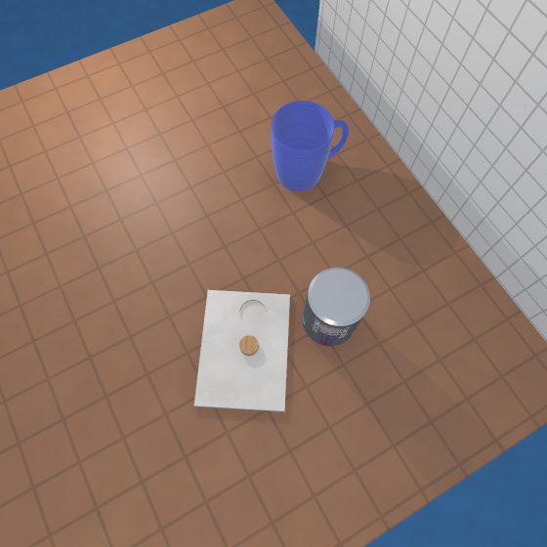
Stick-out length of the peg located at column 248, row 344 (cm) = 1.1
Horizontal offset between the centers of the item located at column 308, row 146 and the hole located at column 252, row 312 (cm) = 24.6
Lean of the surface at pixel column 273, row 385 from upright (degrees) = 90
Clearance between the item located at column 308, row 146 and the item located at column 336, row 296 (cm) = 16.8
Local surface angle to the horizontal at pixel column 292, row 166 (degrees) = 88
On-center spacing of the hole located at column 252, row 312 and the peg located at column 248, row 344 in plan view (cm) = 4.8
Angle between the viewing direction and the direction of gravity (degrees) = 22
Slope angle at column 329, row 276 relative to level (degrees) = 1
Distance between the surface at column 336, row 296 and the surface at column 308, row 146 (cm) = 29.6
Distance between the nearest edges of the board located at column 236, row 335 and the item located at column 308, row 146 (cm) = 17.2
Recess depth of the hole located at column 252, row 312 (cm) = 0.4
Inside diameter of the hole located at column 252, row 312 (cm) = 3.7
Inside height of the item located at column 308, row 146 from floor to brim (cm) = 10.7
